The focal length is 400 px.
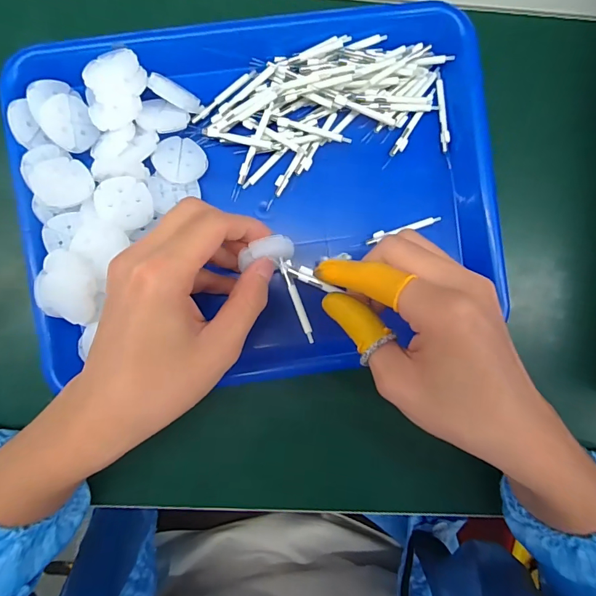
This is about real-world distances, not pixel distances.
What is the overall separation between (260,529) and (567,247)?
41.0cm

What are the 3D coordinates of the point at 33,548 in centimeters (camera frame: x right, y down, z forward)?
(-16.7, 15.9, 25.2)

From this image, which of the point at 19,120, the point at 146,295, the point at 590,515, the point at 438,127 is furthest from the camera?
the point at 438,127

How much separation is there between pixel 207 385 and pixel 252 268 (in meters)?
0.071

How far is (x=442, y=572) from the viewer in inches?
13.43

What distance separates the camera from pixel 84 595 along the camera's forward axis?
30.8 centimetres

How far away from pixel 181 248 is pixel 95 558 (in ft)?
1.053

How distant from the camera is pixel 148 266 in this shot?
190mm

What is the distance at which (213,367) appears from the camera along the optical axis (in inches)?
8.83

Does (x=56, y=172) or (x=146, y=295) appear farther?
(x=56, y=172)

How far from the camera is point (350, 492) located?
0.332 m

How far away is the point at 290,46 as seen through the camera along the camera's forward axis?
29.3 centimetres

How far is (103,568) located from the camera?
341 mm

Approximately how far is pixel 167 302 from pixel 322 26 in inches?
9.00

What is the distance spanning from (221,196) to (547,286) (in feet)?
0.859

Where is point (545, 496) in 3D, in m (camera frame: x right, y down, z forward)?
(0.138, 0.111, 0.223)

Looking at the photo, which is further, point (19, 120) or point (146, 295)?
point (19, 120)

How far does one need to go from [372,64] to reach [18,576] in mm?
407

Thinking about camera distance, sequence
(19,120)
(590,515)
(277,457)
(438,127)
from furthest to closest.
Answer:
(277,457) > (438,127) > (19,120) > (590,515)

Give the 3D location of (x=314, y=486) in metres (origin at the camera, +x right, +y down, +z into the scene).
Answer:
(0.014, 0.156, 0.333)

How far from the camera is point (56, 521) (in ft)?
0.869

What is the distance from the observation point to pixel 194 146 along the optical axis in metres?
0.288
